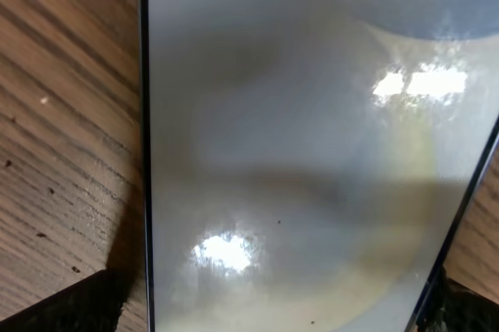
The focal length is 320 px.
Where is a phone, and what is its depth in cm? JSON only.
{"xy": [327, 104], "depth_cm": 7.4}
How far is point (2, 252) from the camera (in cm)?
9.3
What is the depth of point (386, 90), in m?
0.072
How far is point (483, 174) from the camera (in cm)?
8.1
